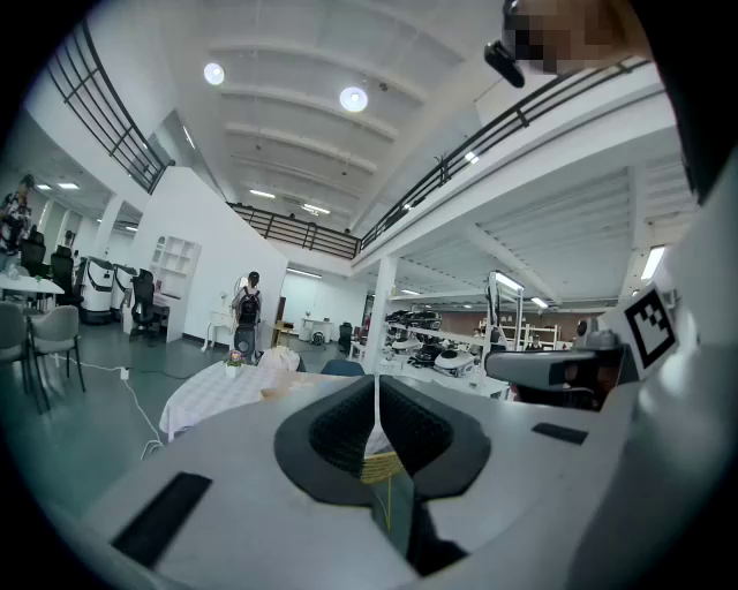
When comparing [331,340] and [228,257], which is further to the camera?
[331,340]

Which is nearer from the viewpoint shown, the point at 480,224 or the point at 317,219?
the point at 480,224

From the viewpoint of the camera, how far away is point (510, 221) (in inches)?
70.14

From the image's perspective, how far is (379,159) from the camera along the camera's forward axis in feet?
16.802

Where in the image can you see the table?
(212, 386)

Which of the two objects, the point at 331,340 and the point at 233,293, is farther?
the point at 331,340

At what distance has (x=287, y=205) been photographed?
754.3 centimetres

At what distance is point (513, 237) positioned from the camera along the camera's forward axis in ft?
6.753

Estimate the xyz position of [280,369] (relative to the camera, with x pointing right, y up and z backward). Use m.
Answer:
(-0.635, -0.536, -1.078)

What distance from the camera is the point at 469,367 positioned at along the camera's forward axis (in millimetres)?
1609

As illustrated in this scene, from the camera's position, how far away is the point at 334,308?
6004 millimetres

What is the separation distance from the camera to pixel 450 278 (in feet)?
14.374

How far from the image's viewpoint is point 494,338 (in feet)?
3.747

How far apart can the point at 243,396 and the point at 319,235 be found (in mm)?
5256

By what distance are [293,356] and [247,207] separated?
5616 millimetres

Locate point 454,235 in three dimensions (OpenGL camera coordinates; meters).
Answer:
(1.318, 0.910, -2.536)

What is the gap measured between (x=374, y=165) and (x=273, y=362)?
6.639 m

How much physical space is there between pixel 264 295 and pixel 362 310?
365.9cm
